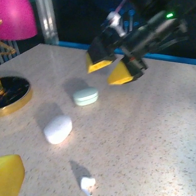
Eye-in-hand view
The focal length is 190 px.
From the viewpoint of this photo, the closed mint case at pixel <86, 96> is 44.1 centimetres away.
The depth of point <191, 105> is 42.3 centimetres.
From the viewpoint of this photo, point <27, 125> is 41.5 centimetres away.
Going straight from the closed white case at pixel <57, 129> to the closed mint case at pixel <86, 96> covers 11.1 centimetres.
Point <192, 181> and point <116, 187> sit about 11.6 centimetres from each other.
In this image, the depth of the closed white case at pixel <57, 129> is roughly 36.1 centimetres.
